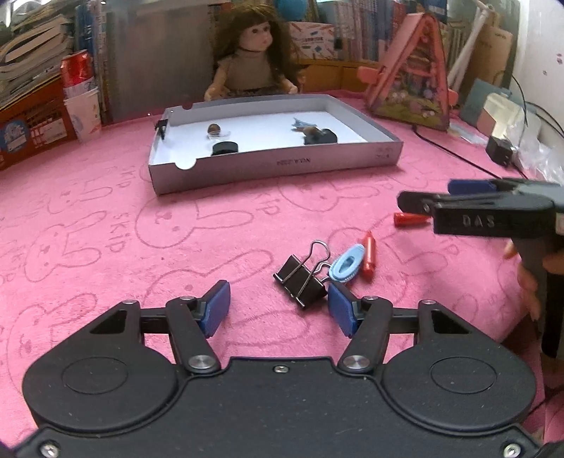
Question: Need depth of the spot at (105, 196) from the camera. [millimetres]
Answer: 253

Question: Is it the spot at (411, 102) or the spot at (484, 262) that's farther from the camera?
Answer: spot at (411, 102)

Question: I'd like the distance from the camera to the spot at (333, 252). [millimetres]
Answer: 204

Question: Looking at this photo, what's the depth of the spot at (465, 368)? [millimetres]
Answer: 48

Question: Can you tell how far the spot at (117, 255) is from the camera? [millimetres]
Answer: 189

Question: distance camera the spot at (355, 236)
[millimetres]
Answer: 219

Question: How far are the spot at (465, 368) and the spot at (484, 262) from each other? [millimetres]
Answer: 210

